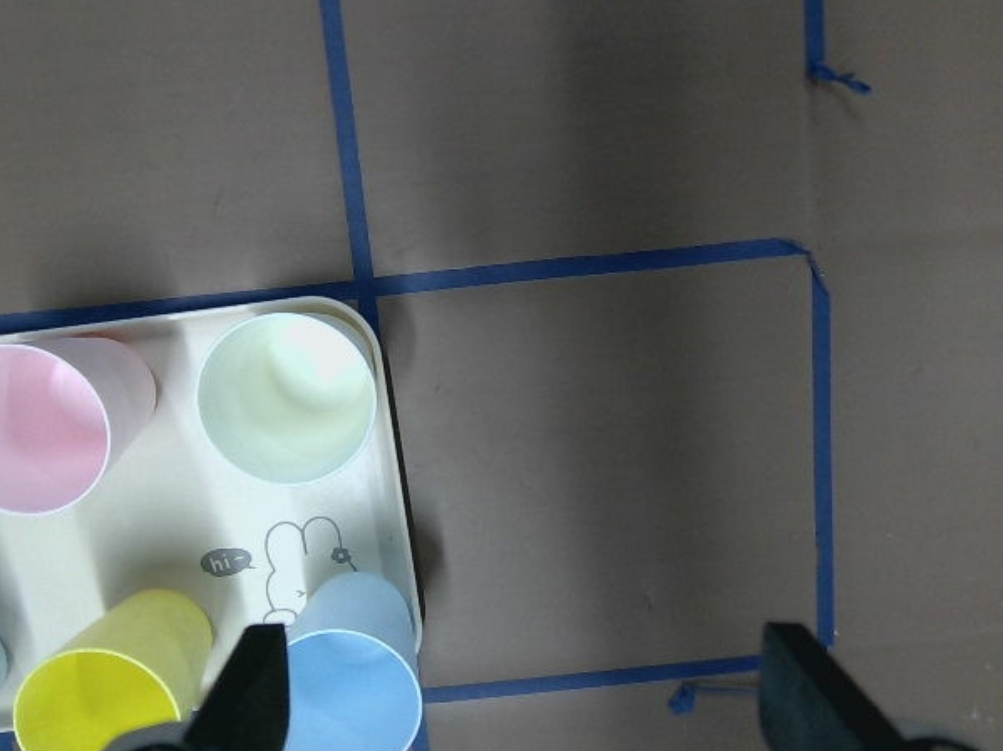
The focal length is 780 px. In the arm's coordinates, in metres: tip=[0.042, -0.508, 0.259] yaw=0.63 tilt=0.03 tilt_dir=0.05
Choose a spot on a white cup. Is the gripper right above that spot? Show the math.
White cup: at (287, 395)
Spot straight below the gripper: (486, 404)
Offset right in the picture ~ -0.107 m
Offset up in the picture ~ 0.008 m
Picture right, in the arm's axes = (cos(yaw), sin(yaw)) = (cos(0.63), sin(0.63)) = (0.808, 0.589)
Picture up, in the arm's axes = (-sin(yaw), cos(yaw)) = (-0.589, 0.808)
Move = offset right * picture right + offset up * picture up = -0.107 * (0.808, 0.589) + 0.008 * (-0.589, 0.808) = (-0.091, -0.057) m
Target = tip + move = (0.042, -0.508) + (-0.091, -0.057) = (-0.049, -0.565) m
Length of the move = sqrt((-0.091)**2 + (-0.057)**2) = 0.107 m
Lined up (within 0.02 m)? 0.107 >= 0.02, so no
